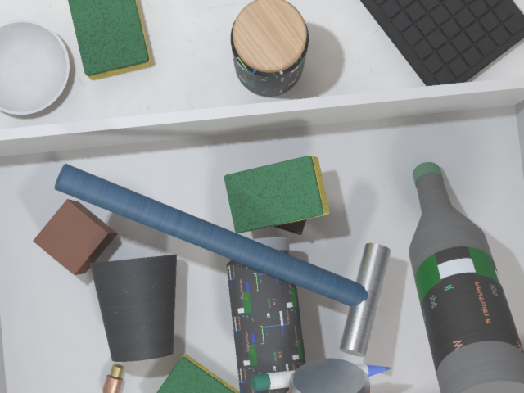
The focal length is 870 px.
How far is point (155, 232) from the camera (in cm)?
94.1
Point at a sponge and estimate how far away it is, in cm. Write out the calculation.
Position in the image: (277, 194)
Endpoints: (230, 203), (322, 184)
Apparent size = sqrt((322 - 230)**2 + (203 - 184)**2) = 94 px
True size ~ 9.5 cm
Distance = focal length * true size / apparent size = 870 * 9.5 / 94 = 87.9 cm
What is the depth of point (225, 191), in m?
0.94
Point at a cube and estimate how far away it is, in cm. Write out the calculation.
Position in the image: (74, 237)
Endpoints: (52, 218), (99, 256)
Apparent size = sqrt((99 - 52)**2 + (256 - 218)**2) = 60 px
True size ~ 6.5 cm
Distance = focal length * true size / apparent size = 870 * 6.5 / 60 = 94.2 cm
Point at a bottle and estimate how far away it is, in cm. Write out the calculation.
Position in the image: (462, 297)
Endpoints: (416, 290), (497, 272)
Apparent size = sqrt((497 - 416)**2 + (290 - 272)**2) = 83 px
True size ~ 7.4 cm
Distance = focal length * true size / apparent size = 870 * 7.4 / 83 = 77.6 cm
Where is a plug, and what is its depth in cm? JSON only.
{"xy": [114, 379], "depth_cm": 91.4}
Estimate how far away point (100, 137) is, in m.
0.88
